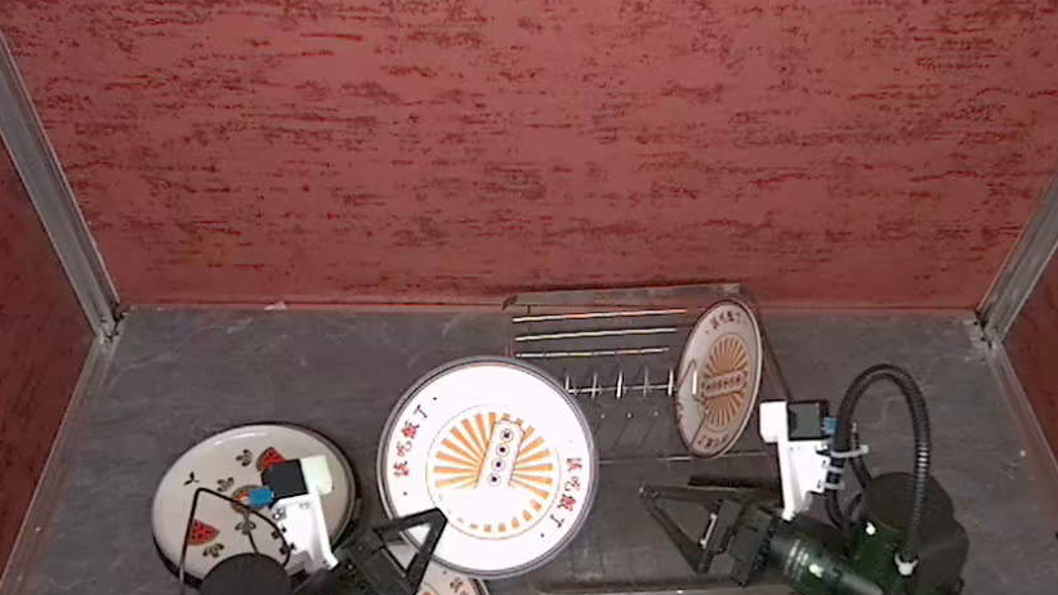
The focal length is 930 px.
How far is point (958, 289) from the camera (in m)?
1.273
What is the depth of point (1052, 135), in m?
1.076
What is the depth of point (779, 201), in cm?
114.2
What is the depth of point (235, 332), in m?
1.227
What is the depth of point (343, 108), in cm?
103.8
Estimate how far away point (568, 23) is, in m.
0.965
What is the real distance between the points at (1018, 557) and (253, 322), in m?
0.968
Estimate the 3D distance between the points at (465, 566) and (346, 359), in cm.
51.2
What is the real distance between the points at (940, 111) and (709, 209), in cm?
27.4
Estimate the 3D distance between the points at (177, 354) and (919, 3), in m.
0.948
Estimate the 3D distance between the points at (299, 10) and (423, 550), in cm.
57.9
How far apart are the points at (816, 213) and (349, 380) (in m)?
0.620
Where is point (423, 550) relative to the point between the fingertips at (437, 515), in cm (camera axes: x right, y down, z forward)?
-0.9, 2.4, -3.0
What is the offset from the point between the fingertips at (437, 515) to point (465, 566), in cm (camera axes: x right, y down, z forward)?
2.4, 3.8, -1.8
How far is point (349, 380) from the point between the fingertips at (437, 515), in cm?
44.6
